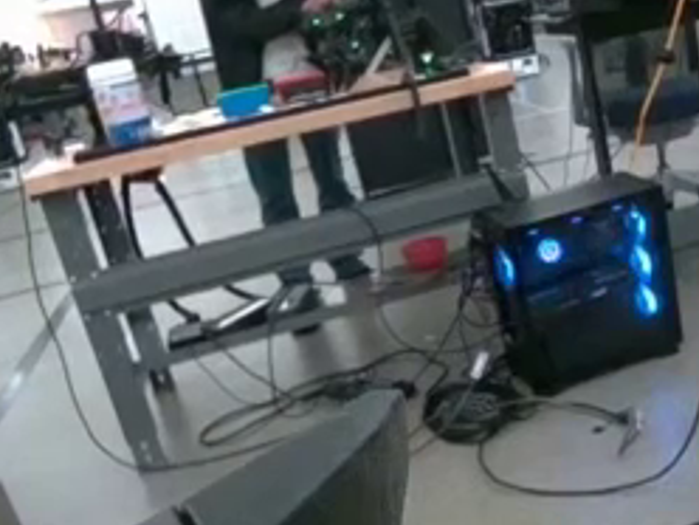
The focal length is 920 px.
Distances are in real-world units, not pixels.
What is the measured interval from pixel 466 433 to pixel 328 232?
52.2 centimetres

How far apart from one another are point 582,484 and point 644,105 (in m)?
1.173

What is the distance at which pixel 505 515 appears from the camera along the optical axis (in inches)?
66.10

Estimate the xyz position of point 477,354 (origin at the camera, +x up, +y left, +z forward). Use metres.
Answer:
(-0.223, -0.316, 2.220)

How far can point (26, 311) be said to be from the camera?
140.90 inches

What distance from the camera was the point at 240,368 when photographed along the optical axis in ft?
8.587

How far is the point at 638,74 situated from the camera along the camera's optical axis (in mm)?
2457

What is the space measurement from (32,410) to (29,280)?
1.152m

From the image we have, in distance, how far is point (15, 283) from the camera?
3.767 meters

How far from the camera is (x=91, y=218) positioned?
1.988m

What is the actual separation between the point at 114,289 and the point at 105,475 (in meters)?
0.493

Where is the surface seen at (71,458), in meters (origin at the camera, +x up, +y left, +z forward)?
(-0.459, 0.625, 2.340)

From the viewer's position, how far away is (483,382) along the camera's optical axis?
2126mm

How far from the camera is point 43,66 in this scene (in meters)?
4.419

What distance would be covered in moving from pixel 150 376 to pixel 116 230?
0.689m

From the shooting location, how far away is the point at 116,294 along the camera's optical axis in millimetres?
1966

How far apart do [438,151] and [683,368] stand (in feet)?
2.794

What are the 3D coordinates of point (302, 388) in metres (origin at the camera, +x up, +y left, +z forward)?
(-0.315, 0.103, 2.387)
